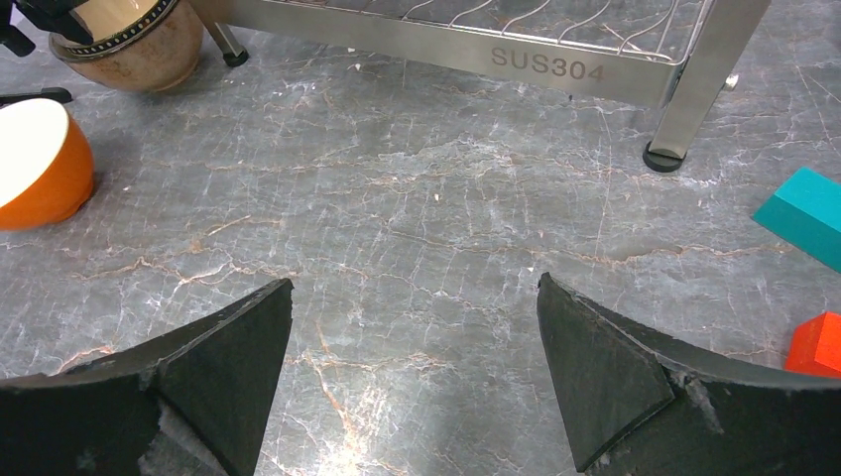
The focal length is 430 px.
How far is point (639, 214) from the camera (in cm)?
25.4
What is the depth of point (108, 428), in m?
0.06
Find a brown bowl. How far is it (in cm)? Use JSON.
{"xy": [141, 59], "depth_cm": 35.3}
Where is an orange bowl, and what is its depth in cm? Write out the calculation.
Pixel: (45, 149)
Opposite edges: (46, 99), (46, 223)
Apparent span = 223 - 99 = 124 px
Actual span ≈ 10.2 cm
Distance = focal length × actual span / apparent span = 430 × 10.2 / 124 = 35.4 cm
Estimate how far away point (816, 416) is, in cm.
4.8
